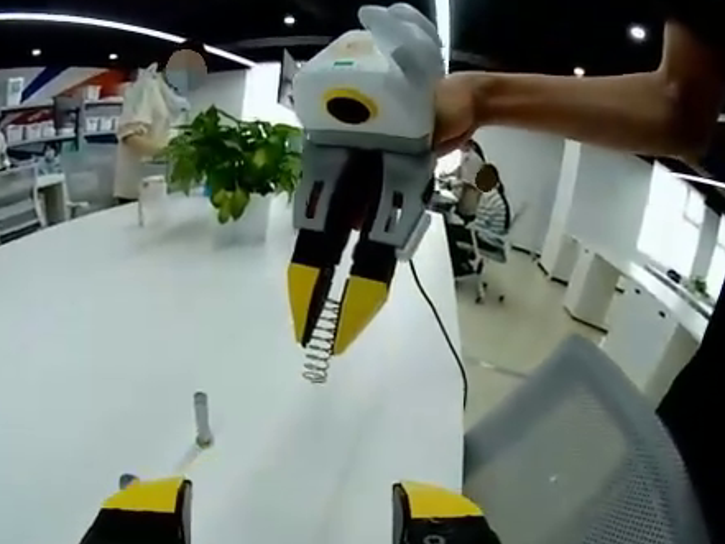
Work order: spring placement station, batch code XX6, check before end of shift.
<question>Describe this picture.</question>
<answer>In an office, a hand holds a white and grey gripper with yellow-tipped jaws that pinch a metal spring above a white table, with a leafy plant and people in the background.</answer>
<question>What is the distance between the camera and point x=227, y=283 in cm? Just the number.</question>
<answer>58.7</answer>
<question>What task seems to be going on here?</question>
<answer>Someone seems to be using a hand-held gripper to move a spring, perhaps to place it on the small upright peg on the table.</answer>
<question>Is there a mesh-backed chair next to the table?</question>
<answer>Yes, there is.</answer>
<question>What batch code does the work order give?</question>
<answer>XX6</answer>
